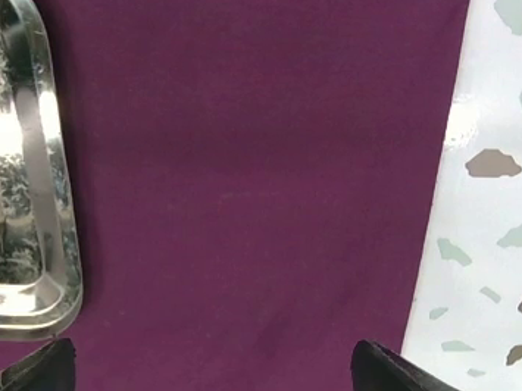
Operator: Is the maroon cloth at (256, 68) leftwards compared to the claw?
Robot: No.
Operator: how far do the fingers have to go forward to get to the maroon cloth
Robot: 4.4 in.
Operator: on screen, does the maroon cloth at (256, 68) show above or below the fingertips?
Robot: Above.
